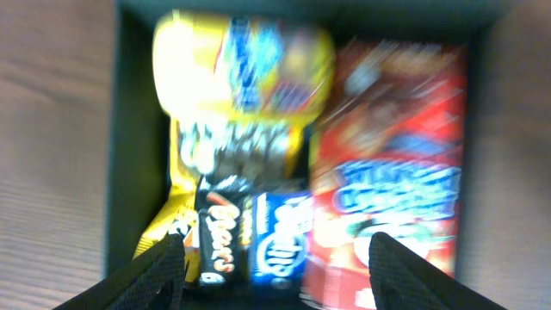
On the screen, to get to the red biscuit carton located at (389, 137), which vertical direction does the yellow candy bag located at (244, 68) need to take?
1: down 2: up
1
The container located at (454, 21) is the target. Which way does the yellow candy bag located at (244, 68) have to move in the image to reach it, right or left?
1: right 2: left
1
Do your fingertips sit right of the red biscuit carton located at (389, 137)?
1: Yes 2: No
2
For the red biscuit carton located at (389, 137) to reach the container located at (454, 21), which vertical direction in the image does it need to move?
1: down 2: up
2
